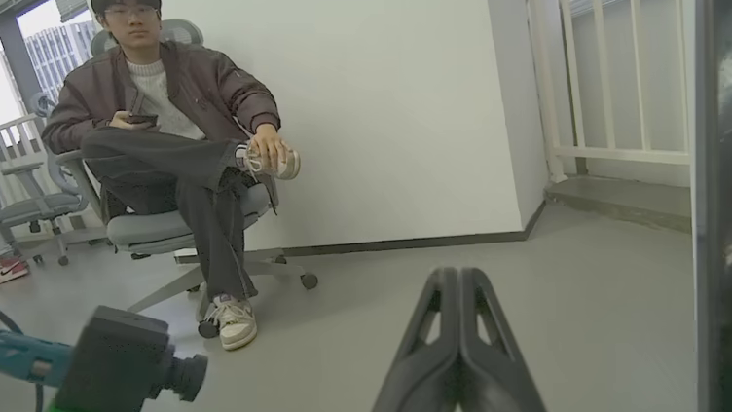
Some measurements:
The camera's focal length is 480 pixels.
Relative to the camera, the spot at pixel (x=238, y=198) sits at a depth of 157cm.
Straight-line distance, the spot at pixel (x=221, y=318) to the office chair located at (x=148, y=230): 38cm.
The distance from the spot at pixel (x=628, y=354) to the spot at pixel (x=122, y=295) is 217cm.
